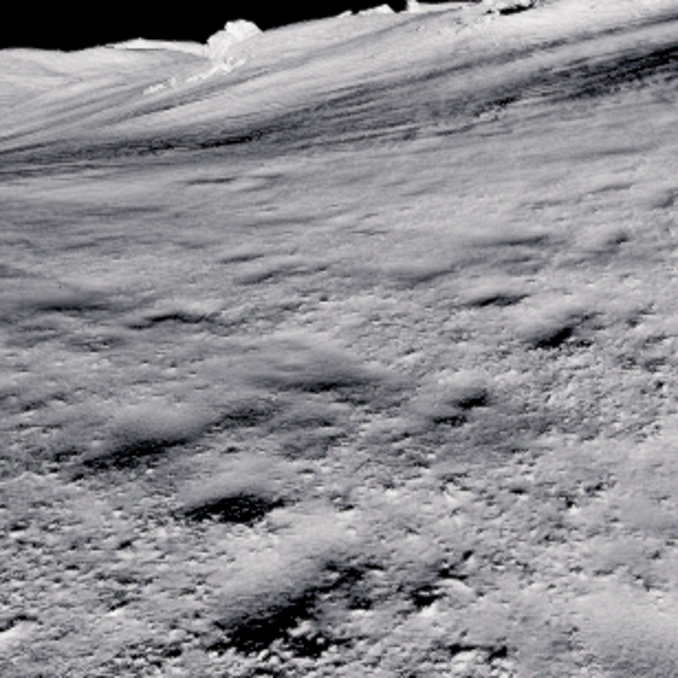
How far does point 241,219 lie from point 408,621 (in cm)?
947

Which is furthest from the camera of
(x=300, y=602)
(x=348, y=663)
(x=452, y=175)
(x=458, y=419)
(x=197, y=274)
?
(x=452, y=175)

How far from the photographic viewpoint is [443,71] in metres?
34.7

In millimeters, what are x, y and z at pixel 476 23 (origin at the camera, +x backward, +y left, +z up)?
(-42847, -8857, 20357)

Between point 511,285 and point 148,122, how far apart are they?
1491 inches

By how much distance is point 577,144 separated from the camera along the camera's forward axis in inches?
522

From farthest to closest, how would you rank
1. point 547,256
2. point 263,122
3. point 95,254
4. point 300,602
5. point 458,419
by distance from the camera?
point 263,122, point 95,254, point 547,256, point 458,419, point 300,602

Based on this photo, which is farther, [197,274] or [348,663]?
[197,274]

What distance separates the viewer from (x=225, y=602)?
4.31 metres

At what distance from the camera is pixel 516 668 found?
379 cm

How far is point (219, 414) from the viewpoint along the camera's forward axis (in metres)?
6.29

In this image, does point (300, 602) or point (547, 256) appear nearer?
point (300, 602)

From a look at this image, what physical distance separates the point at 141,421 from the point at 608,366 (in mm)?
4197

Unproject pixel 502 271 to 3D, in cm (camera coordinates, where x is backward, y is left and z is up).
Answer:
(-855, -204, 86)

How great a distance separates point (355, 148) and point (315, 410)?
12.5 m

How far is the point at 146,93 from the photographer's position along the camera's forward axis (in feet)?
197

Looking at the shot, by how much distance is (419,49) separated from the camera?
139 feet

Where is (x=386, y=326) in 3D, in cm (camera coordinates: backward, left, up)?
(-770, -53, 17)

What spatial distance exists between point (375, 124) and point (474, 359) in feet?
54.7

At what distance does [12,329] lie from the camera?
846 centimetres

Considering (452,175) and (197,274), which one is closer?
(197,274)

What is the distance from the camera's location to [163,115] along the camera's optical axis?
42.8 metres

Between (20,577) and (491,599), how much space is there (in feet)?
9.30
